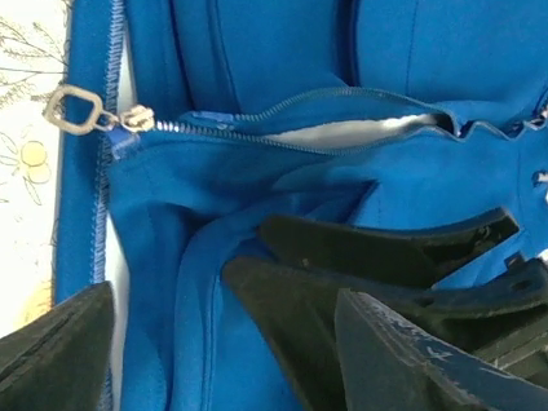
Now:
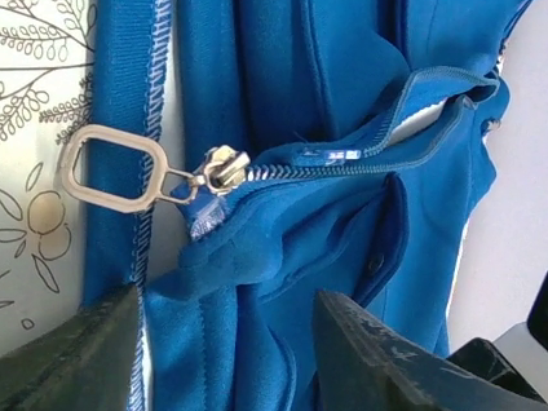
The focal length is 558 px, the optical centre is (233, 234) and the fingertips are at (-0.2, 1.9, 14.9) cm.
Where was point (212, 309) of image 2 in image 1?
[156, 221]
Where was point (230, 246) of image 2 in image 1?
[145, 168]
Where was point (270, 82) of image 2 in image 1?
[203, 88]
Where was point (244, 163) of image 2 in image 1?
[150, 115]
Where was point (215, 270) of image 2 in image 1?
[137, 184]
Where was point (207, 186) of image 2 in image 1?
[121, 124]
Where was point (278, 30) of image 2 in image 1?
[202, 54]
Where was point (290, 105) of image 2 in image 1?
[217, 104]
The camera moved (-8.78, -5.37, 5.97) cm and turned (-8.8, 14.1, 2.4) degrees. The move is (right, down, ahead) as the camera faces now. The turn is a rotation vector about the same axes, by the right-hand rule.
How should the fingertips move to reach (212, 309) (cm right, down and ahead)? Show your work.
Match in image 1: (156, 221)
Lens distortion: small
Without the rotation = (156, 221) rotated by (8.8, -14.1, -2.4) degrees = (3, 137)
Parallax in x = 3 − 212 = -209 px
Pixels from centre = 3 − 233 = -230 px
Depth = (focal length × move right − pixels from centre × move ahead) ÷ parallax = (558 × (-8.78) − (-230) × 5.97) ÷ (-209) = (-4899.24 − (-1373.1)) ÷ (-209) = -3526.14 ÷ (-209) = 16.9 cm
Right of the camera = (x − centre x) × depth ÷ focal length = (212 − 233) × 16.9 ÷ 558 = -0.6 cm
Down from the camera = (y − centre y) × depth ÷ focal length = (309 − 234) × 16.9 ÷ 558 = 2.3 cm
From the fingertips = (right, down, depth) − fingertips = (-0.6, 2.3, 16.9) − (-0.2, 1.9, 14.9) = (-0.4, 0.4, 2.0) cm
Would closing now pinch that exact spot? maybe
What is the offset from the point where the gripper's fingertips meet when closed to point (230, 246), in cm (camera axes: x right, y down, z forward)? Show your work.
Match in image 1: (145, 168)
Lens distortion: small
Without the rotation = (145, 168) rotated by (8.8, -14.1, -2.4) degrees = (-15, 77)
Parallax in x = -15 − 230 = -245 px
Pixels from centre = -15 − 233 = -248 px
Depth = (focal length × move right − pixels from centre × move ahead) ÷ parallax = (558 × (-8.78) − (-248) × 5.97) ÷ (-245) = (-4899.24 − (-1480.56)) ÷ (-245) = -3418.68 ÷ (-245) = 14.0 cm
Right of the camera = (x − centre x) × depth ÷ focal length = (230 − 233) × 14.0 ÷ 558 = -0.1 cm
Down from the camera = (y − centre y) × depth ÷ focal length = (246 − 234) × 14.0 ÷ 558 = 0.3 cm
From the fingertips = (right, down, depth) − fingertips = (-0.1, 0.3, 14.0) − (-0.2, 1.9, 14.9) = (0.1, -1.6, -0.9) cm
Would closing now pinch that exact spot? maybe
